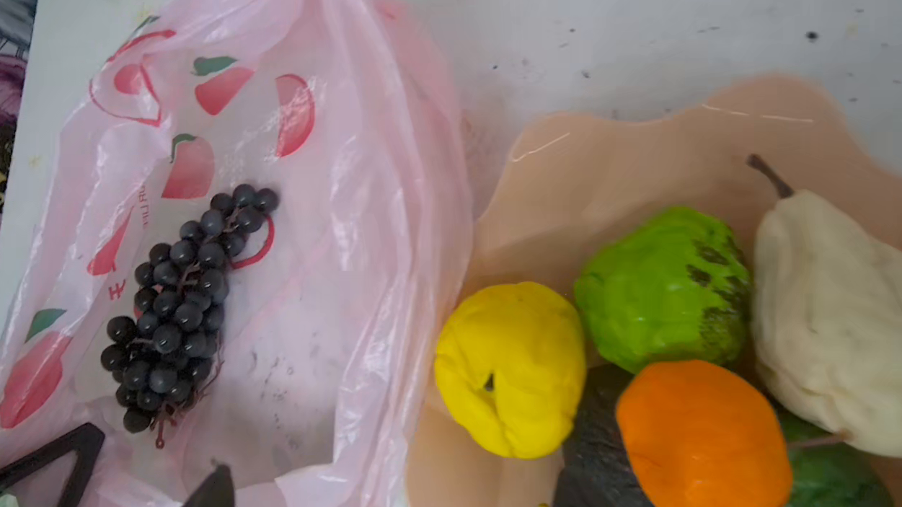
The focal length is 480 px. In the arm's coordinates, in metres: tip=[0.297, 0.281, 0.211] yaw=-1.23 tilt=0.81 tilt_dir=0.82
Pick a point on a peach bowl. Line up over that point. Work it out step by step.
Peach bowl: pixel (614, 153)
Going straight down, the gripper lands at: (516, 412)
Error right in the picture ≈ 0.048 m
Error up in the picture ≈ 0.111 m
Picture right, in the arm's axes = (cos(yaw), sin(yaw)) = (cos(-1.23), sin(-1.23)) = (0.334, -0.942)
Picture up, in the arm's axes = (-sin(yaw), cos(yaw)) = (0.942, 0.334)
Move = error right × picture right + error up × picture up = 0.048 × (0.334, -0.942) + 0.111 × (0.942, 0.334) = (0.121, -0.008) m
Target = tip + move = (0.297, 0.281) + (0.121, -0.008) = (0.418, 0.273) m
Distance to move = √(0.121² + (-0.008)²) = 0.121 m
Lined up before moving (within 0.02 m)? 0.121 ≥ 0.02, so no
